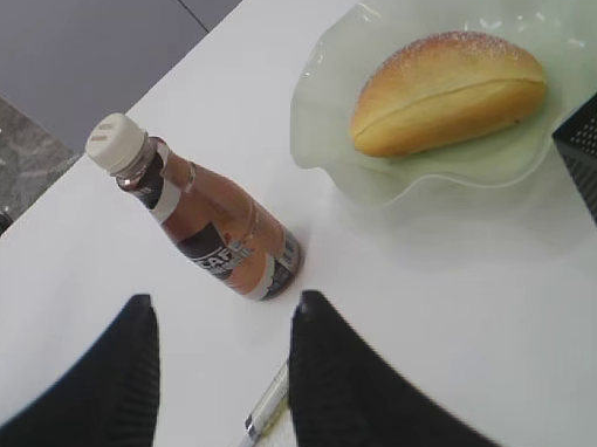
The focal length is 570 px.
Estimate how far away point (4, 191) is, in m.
3.075
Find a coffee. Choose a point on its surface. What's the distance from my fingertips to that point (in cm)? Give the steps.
Where the fingertips would meet: at (220, 308), depth ≈ 12.1 cm
Coffee: at (200, 222), depth ≈ 34.6 cm
Forward = object depth - fingertip depth = 34.6 - 12.1 = 22.5 cm
Right of the fingertips ≈ -1.4 cm
Down from the fingertips ≈ -0.4 cm
Distance = √(forward² + right² + down²) = √(22.5² + (-1.4)² + (-0.4)²) = 22.5 cm
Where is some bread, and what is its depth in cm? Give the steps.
Location: (450, 90)
Opposite edges: (429, 36), (457, 143)
Size in pixels = √((457 - 429)² + (143 - 36)²) = 111 px
Actual size ≈ 6.6 cm
Depth = focal length × actual size / size in pixels = 570 × 6.6 / 111 = 33.9 cm
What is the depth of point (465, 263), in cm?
32.1
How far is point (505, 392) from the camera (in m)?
0.272
